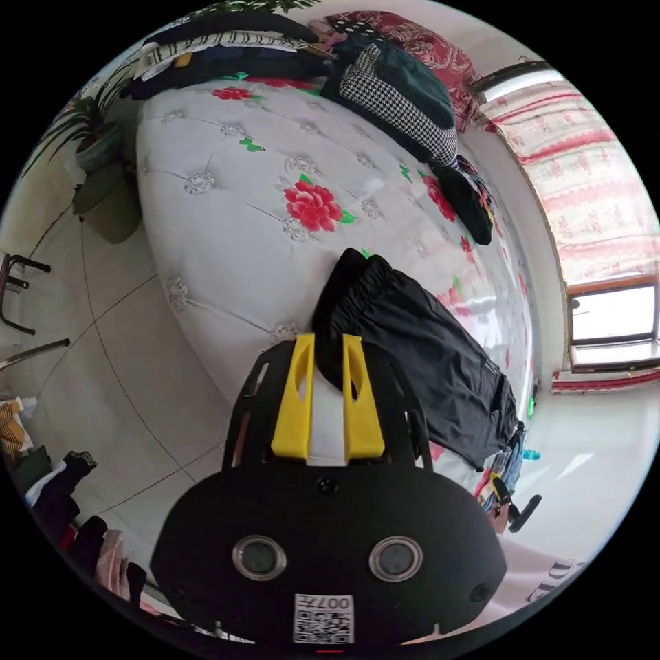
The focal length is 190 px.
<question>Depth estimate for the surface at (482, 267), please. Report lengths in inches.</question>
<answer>16.7 in.</answer>
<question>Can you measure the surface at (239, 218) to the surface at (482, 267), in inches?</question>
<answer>23.1 in.</answer>
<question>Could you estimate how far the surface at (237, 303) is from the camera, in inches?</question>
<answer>5.6 in.</answer>
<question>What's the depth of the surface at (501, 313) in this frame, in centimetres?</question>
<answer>48.9 cm.</answer>
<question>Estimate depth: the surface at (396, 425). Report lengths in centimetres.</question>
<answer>6.8 cm.</answer>
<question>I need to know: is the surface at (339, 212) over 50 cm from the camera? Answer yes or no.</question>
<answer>No.</answer>
